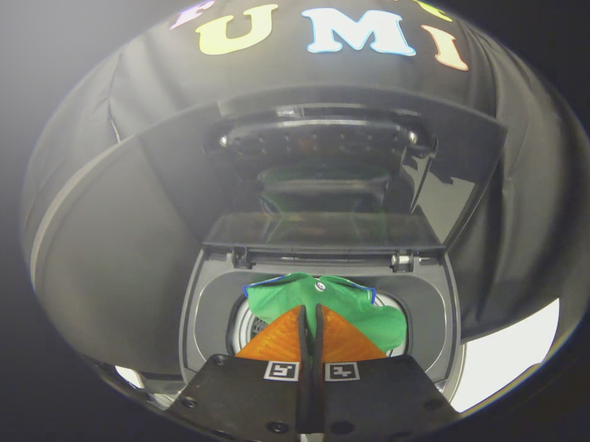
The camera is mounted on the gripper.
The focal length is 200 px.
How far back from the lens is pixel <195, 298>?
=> About 226 mm.
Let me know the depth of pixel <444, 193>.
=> About 168 mm.
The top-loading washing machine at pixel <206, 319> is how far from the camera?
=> About 222 mm.
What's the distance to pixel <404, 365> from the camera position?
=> About 53 mm.
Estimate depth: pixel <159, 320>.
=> About 210 mm.
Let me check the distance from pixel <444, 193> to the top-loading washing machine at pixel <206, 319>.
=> About 339 mm.
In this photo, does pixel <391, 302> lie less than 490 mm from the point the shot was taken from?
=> Yes.
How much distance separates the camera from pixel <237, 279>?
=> About 260 mm.
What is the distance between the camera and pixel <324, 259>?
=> About 252 mm.
